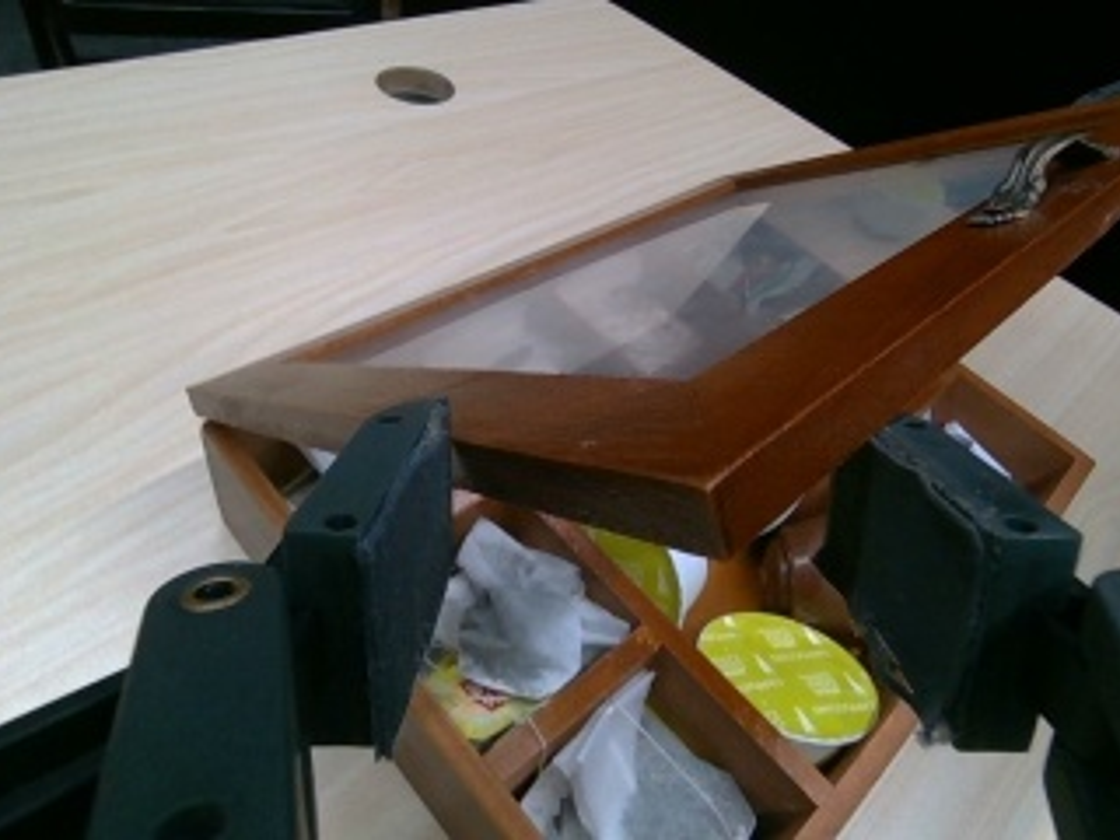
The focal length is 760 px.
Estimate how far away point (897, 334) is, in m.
0.10
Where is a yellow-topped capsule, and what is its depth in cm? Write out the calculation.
Location: (785, 677)
Opposite edges: (736, 613), (859, 737)
Apparent span = sqrt((859 - 736)^2 + (737 - 613)^2) = 175 px
True span: about 5.1 cm
Distance from the camera = focal length * true span / apparent span = 760 * 5.1 / 175 = 22.1 cm
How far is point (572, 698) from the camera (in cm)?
18.9
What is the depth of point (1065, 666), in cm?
6.7
